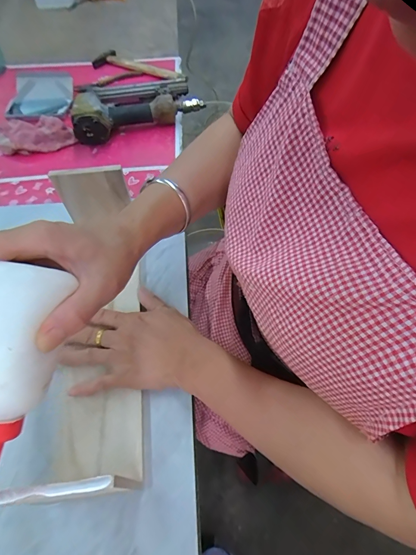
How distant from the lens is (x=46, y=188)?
1.860 ft

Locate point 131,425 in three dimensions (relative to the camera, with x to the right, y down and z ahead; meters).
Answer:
(-0.080, 0.156, 0.347)

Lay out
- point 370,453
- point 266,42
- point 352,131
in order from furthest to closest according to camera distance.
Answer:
1. point 266,42
2. point 370,453
3. point 352,131

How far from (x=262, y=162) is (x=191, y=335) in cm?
19.6

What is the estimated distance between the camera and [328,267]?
0.623 feet

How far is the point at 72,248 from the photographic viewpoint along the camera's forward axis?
237mm

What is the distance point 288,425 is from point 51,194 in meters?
0.525

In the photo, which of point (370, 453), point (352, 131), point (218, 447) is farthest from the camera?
point (218, 447)

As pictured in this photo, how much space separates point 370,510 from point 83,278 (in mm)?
254

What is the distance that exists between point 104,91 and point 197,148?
1.477ft

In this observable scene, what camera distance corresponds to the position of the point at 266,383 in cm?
28.7

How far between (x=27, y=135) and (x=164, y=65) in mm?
384

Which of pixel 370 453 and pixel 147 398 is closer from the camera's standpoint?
pixel 370 453

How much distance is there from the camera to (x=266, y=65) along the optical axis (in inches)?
11.24

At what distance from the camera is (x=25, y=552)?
11.81 inches

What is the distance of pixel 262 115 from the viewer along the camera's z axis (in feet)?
0.844

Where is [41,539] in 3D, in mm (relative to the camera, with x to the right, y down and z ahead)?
(-151, 238, 304)

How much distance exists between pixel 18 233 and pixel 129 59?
78.1cm

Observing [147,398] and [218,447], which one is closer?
[147,398]

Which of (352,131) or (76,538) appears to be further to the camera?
(76,538)

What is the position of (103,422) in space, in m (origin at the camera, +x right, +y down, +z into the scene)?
(-0.110, 0.153, 0.345)

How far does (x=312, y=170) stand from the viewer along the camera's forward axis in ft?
0.692

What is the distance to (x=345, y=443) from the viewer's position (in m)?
0.238
